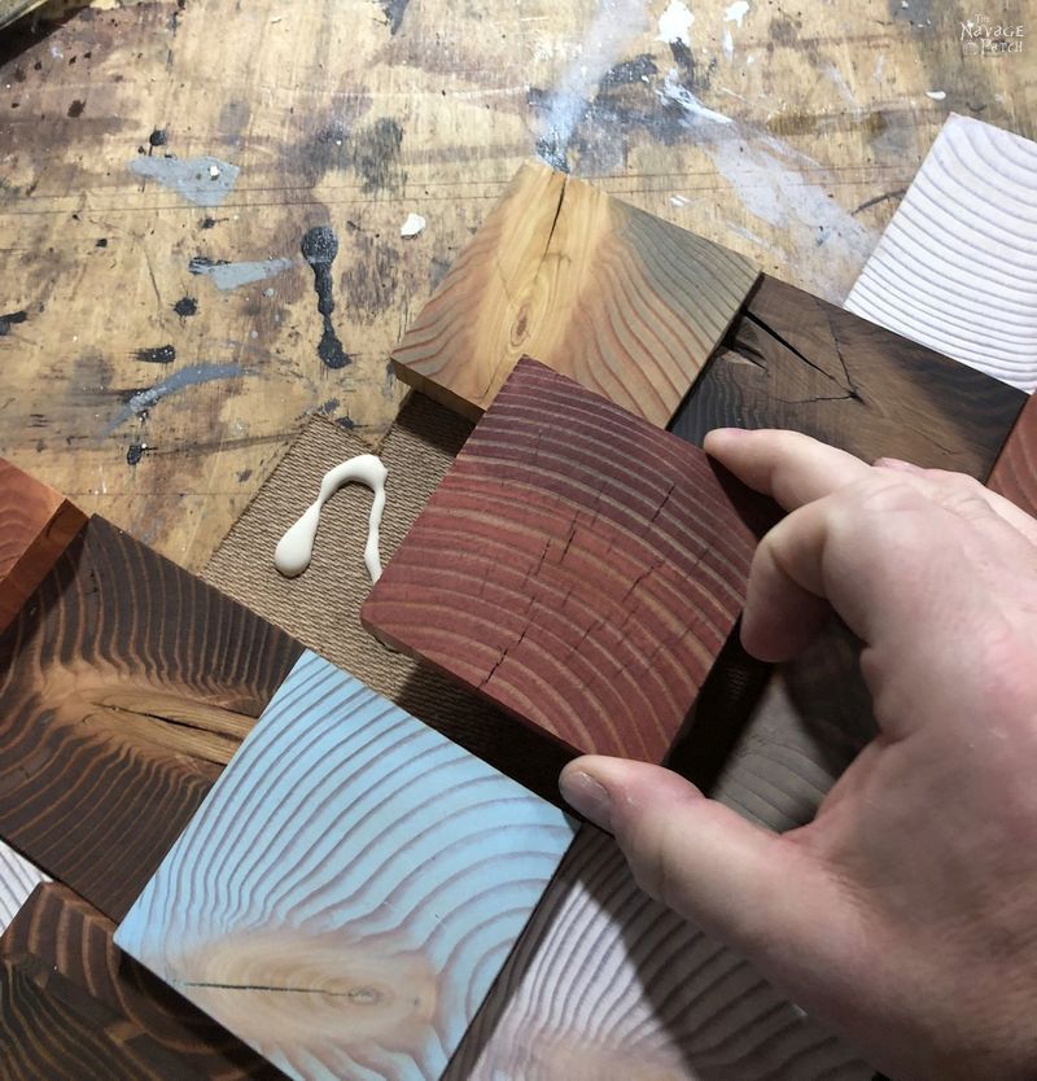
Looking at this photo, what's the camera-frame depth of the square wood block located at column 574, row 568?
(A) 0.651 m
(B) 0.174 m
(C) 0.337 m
C
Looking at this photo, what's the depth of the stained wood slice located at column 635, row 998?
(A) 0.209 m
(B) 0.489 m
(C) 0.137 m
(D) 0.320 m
D
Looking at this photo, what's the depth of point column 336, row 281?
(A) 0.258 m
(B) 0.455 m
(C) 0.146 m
B
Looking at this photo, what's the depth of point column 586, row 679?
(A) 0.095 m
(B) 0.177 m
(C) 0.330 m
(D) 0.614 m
C
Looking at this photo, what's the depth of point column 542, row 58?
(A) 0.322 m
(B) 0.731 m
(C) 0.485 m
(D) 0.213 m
C
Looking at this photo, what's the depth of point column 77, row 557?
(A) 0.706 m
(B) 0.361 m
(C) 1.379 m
B
